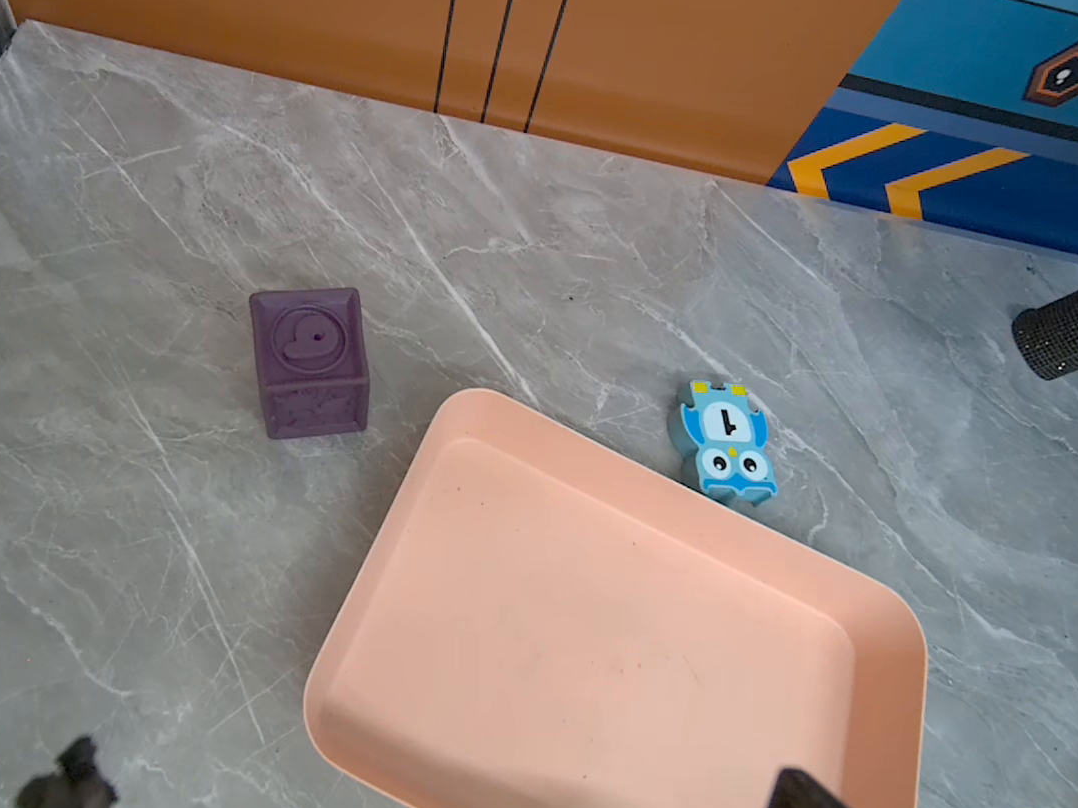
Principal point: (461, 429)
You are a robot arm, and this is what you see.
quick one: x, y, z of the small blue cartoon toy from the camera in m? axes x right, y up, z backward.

0.161, -0.002, -0.392

